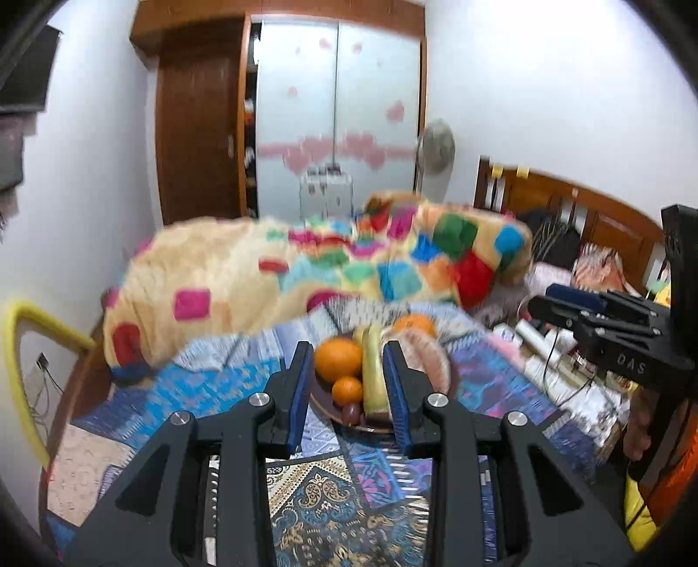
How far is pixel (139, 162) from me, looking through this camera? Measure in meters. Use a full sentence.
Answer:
Measured from the camera, pixel (139, 162) is 1.69m away.
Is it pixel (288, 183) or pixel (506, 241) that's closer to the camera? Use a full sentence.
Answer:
Of the two, pixel (288, 183) and pixel (506, 241), the one nearest the camera is pixel (506, 241).
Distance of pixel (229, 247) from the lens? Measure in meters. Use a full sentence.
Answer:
Pixel (229, 247) appears at a camera distance of 0.79m.
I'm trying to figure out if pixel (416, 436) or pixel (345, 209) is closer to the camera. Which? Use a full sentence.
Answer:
Measured from the camera, the closer of pixel (416, 436) and pixel (345, 209) is pixel (416, 436).
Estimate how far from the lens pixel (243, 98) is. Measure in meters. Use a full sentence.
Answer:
Looking through the camera, pixel (243, 98) is about 1.51m away.
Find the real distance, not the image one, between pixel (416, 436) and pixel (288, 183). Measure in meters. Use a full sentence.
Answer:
Pixel (288, 183) lies at a distance from pixel (416, 436) of about 2.11m.
